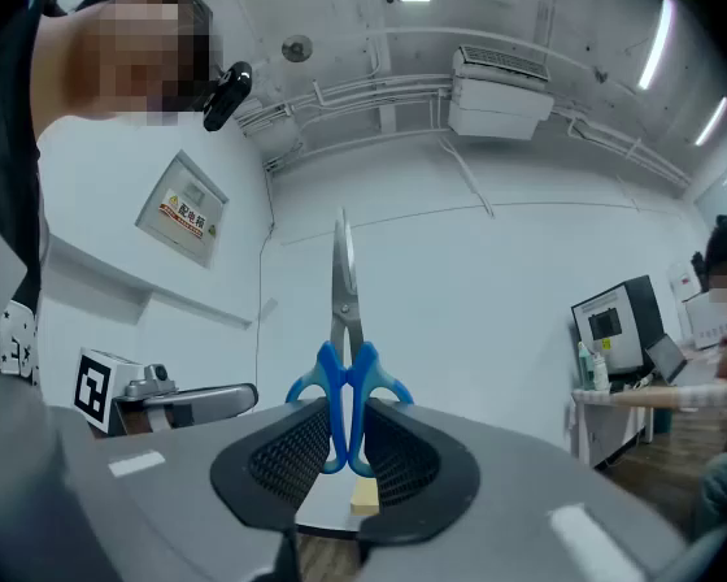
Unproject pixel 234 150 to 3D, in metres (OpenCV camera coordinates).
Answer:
(-0.994, -1.142, 1.185)

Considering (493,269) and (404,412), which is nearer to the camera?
(404,412)

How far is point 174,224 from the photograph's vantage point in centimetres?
70.7

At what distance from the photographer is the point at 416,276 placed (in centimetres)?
123.8

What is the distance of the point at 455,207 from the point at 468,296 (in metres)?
0.718

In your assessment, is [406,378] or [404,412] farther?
[406,378]

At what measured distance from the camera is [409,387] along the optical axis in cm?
99.9

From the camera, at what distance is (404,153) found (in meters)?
1.682

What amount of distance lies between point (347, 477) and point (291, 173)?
8.225 ft

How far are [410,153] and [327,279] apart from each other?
57.95 inches

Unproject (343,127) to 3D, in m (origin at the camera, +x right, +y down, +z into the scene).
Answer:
(-0.174, -1.661, 1.679)

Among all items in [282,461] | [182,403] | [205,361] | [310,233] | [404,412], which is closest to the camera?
[282,461]

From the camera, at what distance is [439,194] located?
145.6 centimetres

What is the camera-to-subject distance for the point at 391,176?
159.0cm

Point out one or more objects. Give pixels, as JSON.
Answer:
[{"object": "handles", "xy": [349, 385]}]

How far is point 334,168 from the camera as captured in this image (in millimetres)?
1715

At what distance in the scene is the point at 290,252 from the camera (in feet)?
4.757

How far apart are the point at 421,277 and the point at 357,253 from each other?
1.509ft
